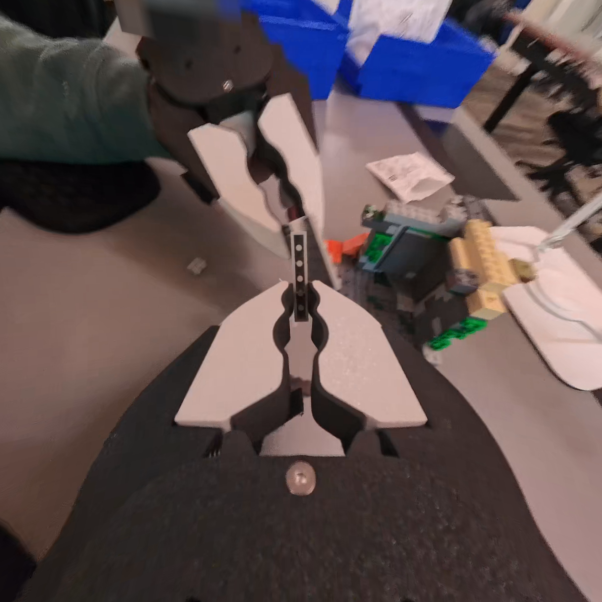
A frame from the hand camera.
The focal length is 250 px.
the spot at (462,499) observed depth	1.8 in
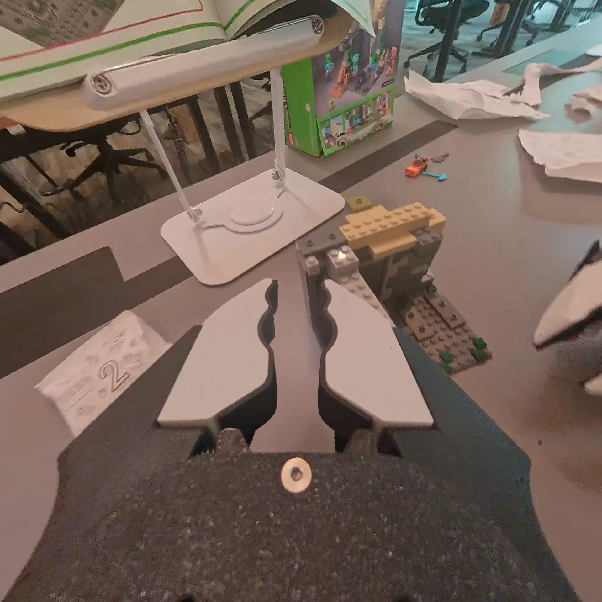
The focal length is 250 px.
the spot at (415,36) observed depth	141.4 in
